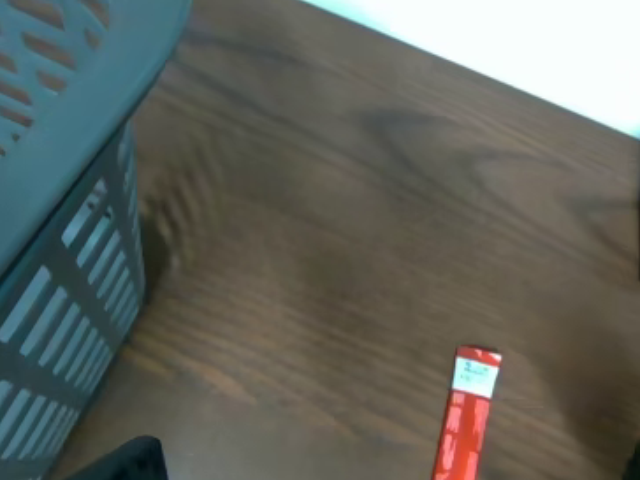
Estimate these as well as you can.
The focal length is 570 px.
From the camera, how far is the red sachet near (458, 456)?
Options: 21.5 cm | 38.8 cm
38.8 cm
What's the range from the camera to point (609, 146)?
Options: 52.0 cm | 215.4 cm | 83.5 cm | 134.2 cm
52.0 cm
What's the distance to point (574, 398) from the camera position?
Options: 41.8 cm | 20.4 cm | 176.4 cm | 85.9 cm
41.8 cm
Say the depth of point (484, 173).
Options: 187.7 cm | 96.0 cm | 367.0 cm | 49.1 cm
49.1 cm
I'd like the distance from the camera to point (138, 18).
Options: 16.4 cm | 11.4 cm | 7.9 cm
16.4 cm
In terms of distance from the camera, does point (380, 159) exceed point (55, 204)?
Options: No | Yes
Yes
